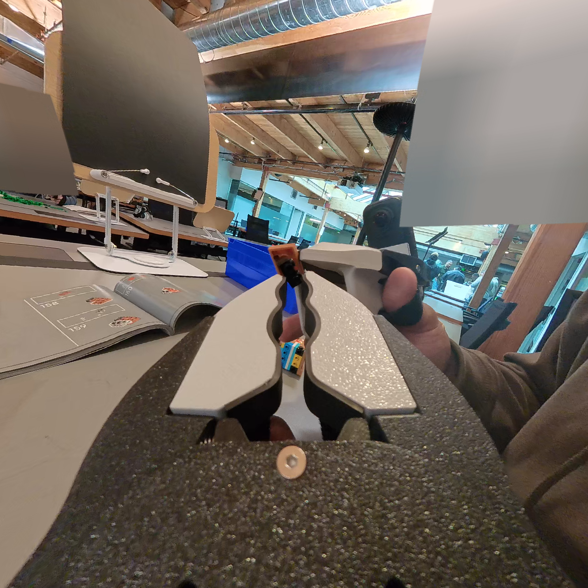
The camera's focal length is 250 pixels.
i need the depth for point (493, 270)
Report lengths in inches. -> approximately 186.1 in
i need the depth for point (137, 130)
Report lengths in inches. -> approximately 20.3 in
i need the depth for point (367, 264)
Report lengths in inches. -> approximately 6.0 in
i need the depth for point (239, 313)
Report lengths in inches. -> approximately 3.8 in
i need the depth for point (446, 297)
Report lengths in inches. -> approximately 184.6 in
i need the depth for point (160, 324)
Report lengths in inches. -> approximately 11.1 in
